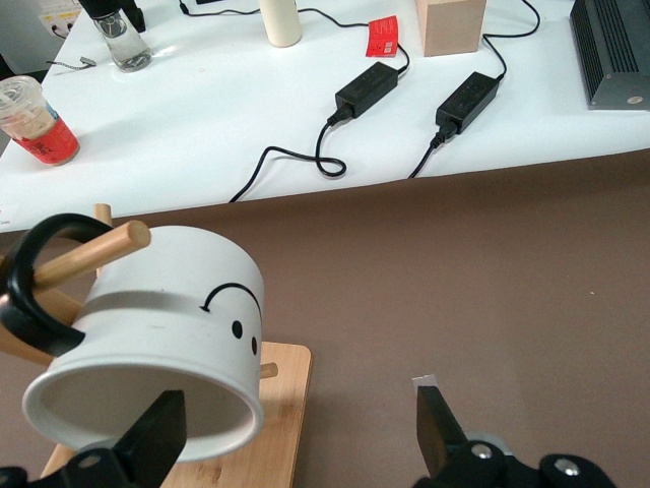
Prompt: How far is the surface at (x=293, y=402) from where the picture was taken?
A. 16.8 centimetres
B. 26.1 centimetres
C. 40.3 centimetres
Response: C.

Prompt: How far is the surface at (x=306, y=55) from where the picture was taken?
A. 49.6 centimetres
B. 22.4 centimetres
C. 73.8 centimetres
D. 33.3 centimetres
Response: C.

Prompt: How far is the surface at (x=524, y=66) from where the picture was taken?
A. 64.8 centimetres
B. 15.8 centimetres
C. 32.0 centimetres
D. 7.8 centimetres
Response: A.

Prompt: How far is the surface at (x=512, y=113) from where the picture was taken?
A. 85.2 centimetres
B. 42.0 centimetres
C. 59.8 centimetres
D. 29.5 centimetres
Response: C.

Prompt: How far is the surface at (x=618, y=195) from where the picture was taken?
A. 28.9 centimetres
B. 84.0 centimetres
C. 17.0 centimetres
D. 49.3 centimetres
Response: D.

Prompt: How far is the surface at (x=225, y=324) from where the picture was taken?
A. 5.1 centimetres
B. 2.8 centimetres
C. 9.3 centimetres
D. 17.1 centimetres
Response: D.

